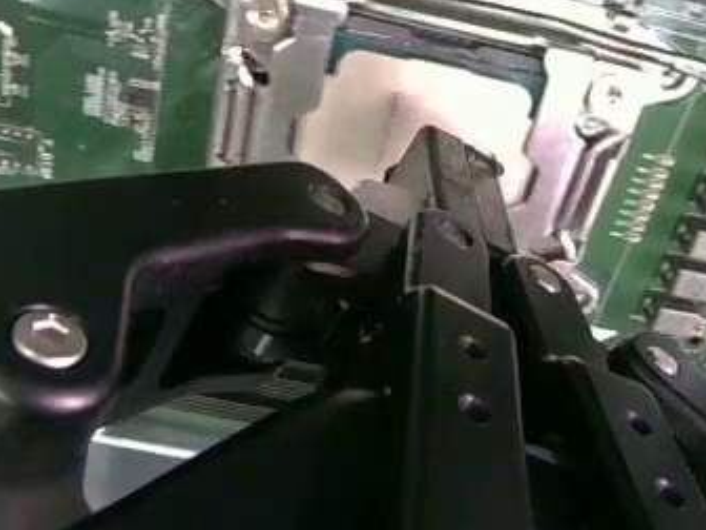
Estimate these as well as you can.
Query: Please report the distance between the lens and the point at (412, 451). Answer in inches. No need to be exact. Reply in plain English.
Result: The estimated depth of the point at (412, 451) from the camera is 3 in.
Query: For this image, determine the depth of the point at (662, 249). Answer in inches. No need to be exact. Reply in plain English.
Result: The point at (662, 249) is at a depth of 7 in.
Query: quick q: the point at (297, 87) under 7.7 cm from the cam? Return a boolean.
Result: false
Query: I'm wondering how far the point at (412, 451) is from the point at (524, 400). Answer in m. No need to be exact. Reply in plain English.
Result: The 3D distance between the point at (524, 400) and the point at (412, 451) comes to 0.04 m.
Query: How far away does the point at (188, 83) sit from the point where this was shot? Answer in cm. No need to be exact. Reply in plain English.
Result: Measured from the camera, the point at (188, 83) is 17 cm away.
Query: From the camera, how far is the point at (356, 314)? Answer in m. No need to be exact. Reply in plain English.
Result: The range from the camera to the point at (356, 314) is 0.11 m.
